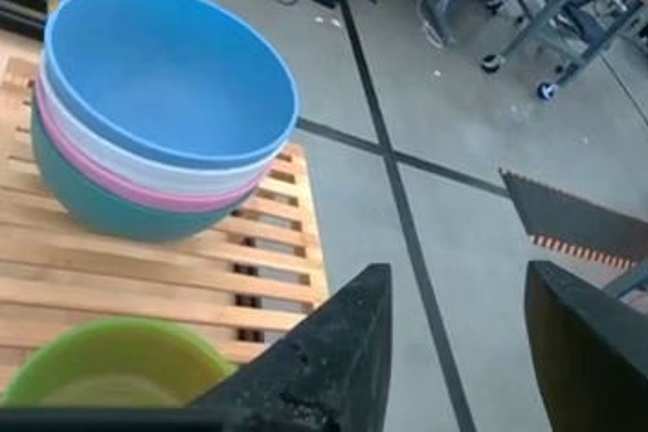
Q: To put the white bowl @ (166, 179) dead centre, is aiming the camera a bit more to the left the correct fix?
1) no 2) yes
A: 2
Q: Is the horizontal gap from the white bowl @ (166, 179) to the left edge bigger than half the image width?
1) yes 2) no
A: 2
